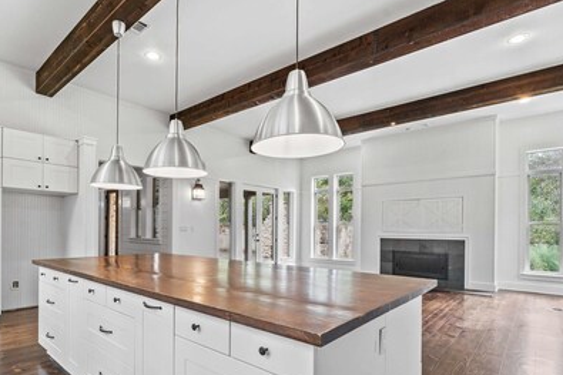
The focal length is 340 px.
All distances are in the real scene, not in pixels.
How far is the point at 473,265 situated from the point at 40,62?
764cm

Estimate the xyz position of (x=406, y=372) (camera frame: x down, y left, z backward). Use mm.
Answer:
(998, -657, -1800)

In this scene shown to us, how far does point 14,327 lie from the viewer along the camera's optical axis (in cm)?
349

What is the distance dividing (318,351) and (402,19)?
3.56m

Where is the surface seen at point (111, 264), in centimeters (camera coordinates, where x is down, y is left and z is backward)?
(65, 143, -269)

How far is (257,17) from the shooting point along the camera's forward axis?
11.7ft

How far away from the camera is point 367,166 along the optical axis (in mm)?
8091

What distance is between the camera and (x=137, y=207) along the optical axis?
683 cm

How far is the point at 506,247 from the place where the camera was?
6882 millimetres

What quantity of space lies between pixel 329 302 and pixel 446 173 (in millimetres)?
6465

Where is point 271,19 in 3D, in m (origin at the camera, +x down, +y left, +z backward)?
(-1.59, 0.13, -3.61)

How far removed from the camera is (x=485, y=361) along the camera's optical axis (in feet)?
10.2

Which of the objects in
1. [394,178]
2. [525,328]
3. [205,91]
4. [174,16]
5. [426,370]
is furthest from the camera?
[394,178]

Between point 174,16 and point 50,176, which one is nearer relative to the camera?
point 174,16

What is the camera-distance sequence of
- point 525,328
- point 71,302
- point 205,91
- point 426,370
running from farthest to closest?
point 205,91
point 525,328
point 426,370
point 71,302

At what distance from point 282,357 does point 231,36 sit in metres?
3.55

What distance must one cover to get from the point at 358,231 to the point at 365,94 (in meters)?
3.54

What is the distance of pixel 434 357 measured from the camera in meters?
3.17

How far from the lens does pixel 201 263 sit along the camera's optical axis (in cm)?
296

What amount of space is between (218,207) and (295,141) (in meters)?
4.90

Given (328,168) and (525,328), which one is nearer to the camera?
(525,328)

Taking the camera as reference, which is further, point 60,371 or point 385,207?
point 385,207

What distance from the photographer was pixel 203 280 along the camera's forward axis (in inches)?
78.4
